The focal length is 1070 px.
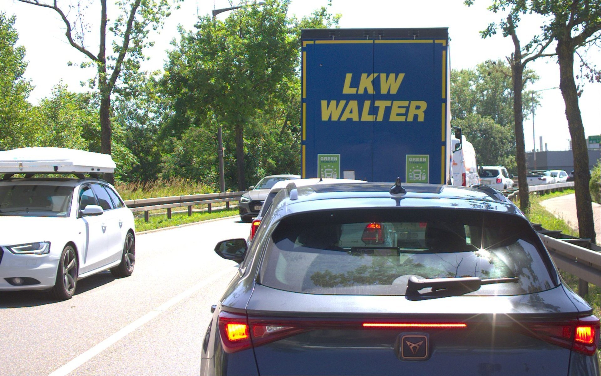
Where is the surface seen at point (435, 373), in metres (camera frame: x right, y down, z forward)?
(0.50, 0.68, 3.88)

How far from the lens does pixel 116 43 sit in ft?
94.0

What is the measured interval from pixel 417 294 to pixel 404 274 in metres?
0.22

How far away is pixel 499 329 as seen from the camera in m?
3.81

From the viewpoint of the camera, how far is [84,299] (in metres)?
12.7

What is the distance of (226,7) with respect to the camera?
4031 centimetres

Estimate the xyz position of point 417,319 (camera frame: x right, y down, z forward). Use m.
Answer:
(0.44, 0.50, 4.01)

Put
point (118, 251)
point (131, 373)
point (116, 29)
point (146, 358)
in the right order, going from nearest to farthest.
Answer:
point (131, 373) → point (146, 358) → point (118, 251) → point (116, 29)

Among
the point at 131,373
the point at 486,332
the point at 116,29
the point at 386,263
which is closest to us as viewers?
the point at 486,332

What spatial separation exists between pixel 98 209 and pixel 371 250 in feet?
33.4

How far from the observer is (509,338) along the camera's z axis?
13.0ft

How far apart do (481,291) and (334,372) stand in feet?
2.14

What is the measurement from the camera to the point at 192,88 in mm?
39768

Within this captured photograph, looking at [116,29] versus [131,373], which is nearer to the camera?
[131,373]

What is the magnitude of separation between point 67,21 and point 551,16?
655 inches

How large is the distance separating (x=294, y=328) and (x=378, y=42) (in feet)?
49.7

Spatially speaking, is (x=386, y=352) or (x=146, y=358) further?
(x=146, y=358)

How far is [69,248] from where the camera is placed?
12.8 meters

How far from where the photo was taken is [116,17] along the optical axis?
28557 mm

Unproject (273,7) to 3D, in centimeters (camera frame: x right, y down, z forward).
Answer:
(-89, -638, 3889)

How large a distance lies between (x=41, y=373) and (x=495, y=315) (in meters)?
5.05

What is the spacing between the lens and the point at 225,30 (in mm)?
38881

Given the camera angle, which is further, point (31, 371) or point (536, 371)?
point (31, 371)
